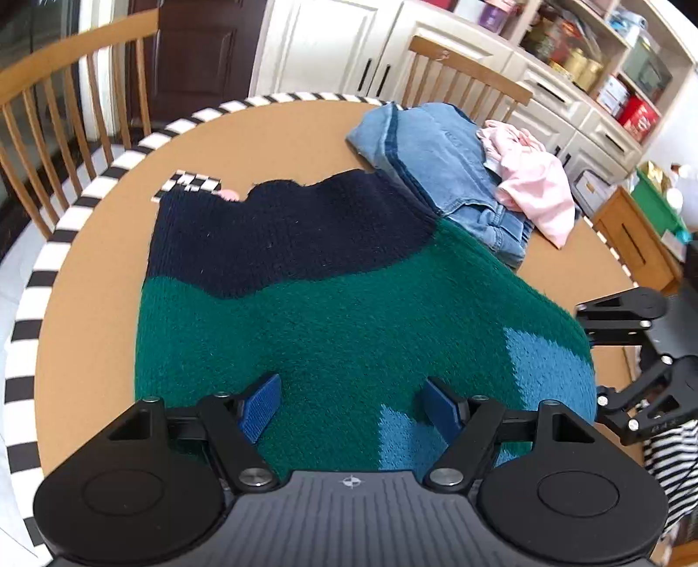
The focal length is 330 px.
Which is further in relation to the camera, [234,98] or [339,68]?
[234,98]

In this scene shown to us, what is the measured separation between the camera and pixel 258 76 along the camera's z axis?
1.071 meters

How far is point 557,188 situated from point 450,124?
0.215 meters

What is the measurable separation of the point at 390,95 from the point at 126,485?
4.530 feet

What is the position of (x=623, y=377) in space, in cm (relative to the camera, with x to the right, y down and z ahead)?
(35.3, 9.2, 31.3)

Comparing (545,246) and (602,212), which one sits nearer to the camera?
(545,246)

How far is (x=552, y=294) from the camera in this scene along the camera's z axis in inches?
14.08

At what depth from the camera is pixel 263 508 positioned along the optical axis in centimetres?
5.1

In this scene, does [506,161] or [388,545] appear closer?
[388,545]

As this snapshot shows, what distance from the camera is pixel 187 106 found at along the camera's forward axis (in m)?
1.597

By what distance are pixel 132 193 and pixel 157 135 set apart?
0.126m

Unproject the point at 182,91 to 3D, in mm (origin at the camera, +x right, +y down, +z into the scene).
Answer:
(-1080, -1355, 1509)

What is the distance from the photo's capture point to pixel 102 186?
0.788ft

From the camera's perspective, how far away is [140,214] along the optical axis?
23.7 cm

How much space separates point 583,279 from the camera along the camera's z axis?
418mm

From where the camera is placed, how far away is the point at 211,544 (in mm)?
39

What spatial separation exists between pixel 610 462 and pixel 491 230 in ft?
1.091
